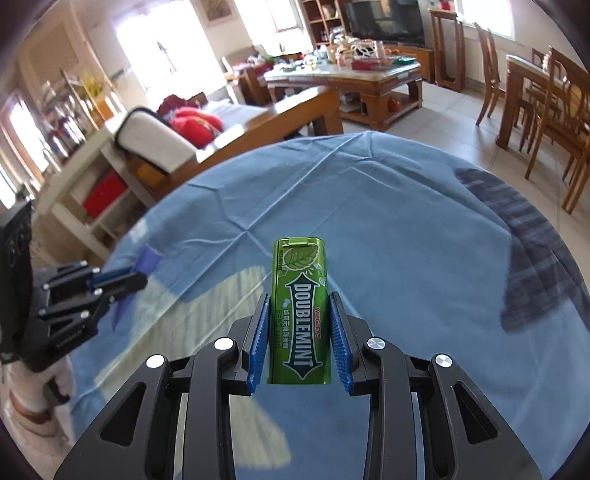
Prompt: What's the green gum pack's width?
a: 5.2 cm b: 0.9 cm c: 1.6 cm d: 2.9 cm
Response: d

